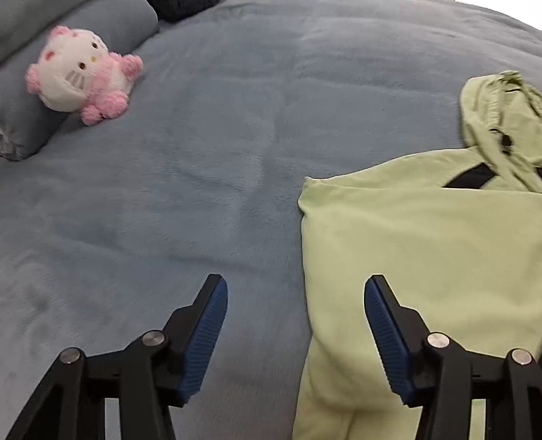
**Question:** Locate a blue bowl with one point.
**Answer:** blue bowl not visible

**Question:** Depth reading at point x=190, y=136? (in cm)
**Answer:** 37.6 cm

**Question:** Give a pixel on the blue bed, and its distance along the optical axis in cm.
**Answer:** x=147, y=193, 32.5 cm

